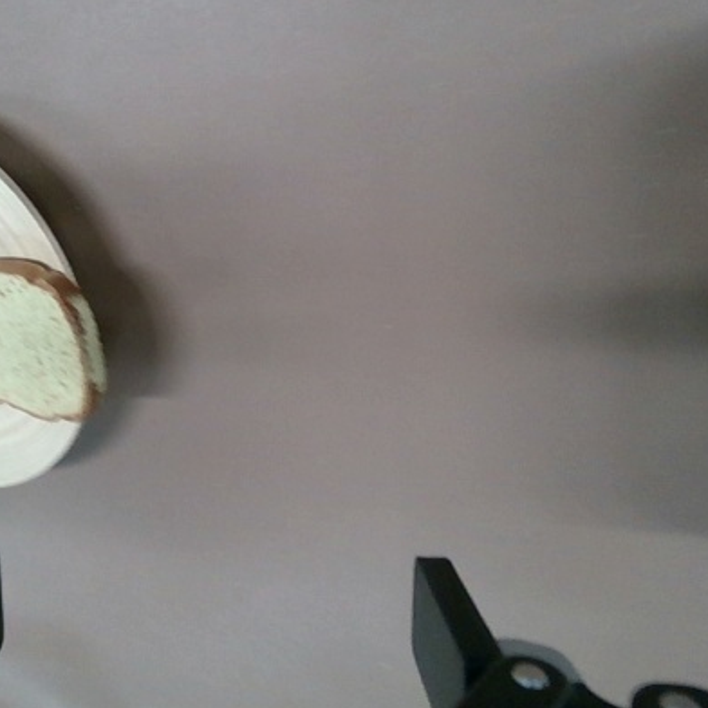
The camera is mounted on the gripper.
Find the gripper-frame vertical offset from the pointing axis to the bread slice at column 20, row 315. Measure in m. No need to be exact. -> 0.03 m up
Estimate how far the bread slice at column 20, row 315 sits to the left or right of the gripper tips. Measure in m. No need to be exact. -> 0.14 m left
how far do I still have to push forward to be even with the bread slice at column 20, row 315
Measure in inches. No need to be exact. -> 11 in
